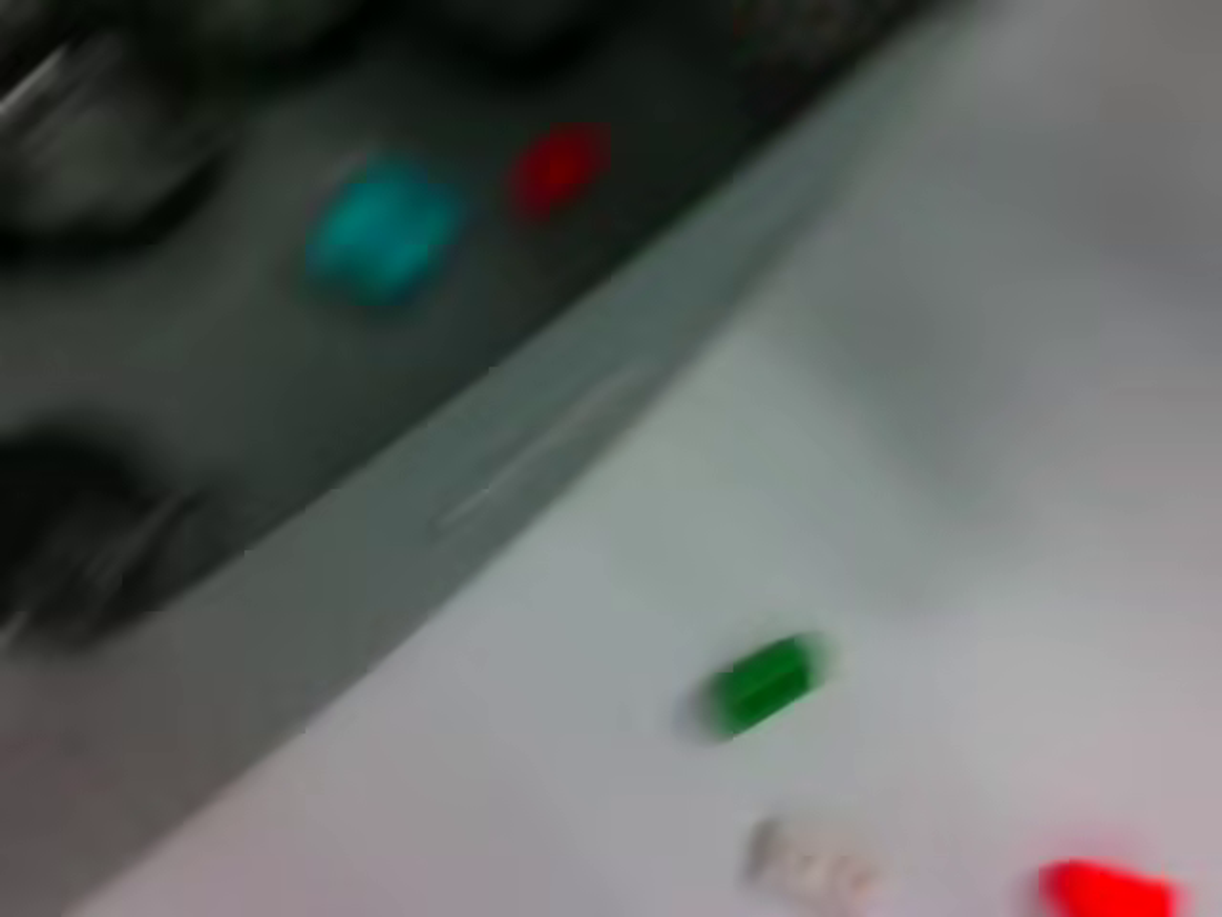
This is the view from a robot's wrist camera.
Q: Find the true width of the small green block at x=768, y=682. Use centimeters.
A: Approx. 1.7 cm
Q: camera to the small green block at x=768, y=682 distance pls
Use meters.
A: Approx. 0.319 m
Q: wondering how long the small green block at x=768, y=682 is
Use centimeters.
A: Approx. 3.6 cm
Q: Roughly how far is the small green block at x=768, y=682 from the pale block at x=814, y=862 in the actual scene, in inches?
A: Approx. 1.9 in
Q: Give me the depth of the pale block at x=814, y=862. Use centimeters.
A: Approx. 31.3 cm
